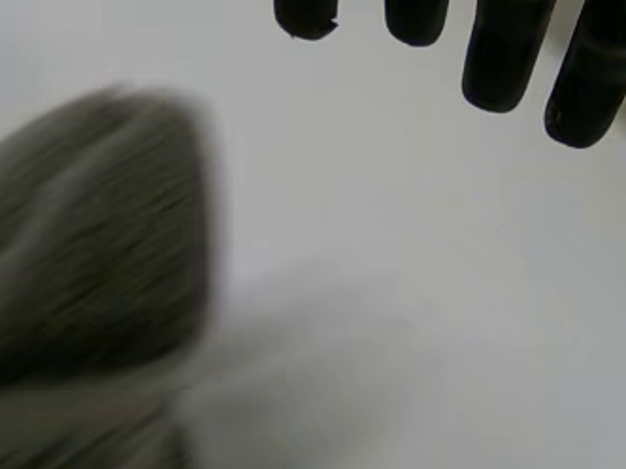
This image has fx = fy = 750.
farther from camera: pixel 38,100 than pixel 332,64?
No.
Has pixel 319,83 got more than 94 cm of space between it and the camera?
No.
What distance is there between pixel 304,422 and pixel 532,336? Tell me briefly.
Somewhere around 17.3 cm.
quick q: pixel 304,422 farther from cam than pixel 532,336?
No.
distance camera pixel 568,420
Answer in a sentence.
It's about 42.4 cm away.
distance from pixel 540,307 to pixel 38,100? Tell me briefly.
32.5 cm
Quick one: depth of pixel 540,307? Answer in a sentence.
That's 47.6 cm.
